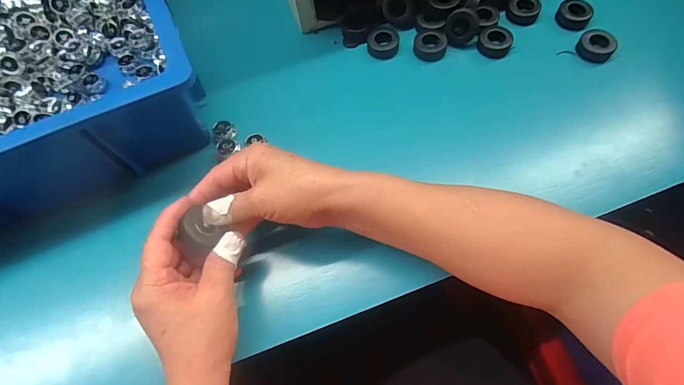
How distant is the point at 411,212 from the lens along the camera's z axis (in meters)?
0.29

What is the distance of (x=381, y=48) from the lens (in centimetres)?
46.0

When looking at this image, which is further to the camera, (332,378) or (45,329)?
(332,378)

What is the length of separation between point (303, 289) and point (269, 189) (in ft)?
0.33

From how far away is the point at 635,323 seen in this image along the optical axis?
0.23m

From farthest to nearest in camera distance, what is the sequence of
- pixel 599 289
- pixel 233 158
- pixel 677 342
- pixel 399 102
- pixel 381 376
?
pixel 381 376 → pixel 399 102 → pixel 233 158 → pixel 599 289 → pixel 677 342

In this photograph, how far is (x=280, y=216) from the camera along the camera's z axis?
0.961ft

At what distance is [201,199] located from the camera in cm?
31.9

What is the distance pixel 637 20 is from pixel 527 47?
29.4cm

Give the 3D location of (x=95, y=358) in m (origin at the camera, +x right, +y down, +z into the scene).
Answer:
(-0.215, 0.145, 0.329)

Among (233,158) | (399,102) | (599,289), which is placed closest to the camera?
(599,289)

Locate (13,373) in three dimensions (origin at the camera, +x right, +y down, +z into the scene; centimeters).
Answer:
(-28.3, 15.6, 32.5)

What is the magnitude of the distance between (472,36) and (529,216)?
0.933 ft

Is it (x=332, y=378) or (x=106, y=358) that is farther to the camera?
(x=332, y=378)

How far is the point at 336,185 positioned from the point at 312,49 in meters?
0.27

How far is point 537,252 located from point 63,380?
398 mm

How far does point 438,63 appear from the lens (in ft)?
1.55

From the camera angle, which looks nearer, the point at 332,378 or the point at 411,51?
the point at 411,51

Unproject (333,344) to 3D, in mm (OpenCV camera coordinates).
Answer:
(-12, 222, 551)

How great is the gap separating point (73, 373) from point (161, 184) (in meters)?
0.19

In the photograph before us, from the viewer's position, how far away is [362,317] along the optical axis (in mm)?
552

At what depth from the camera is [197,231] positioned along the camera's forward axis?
304 mm

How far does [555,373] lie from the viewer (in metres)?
0.54
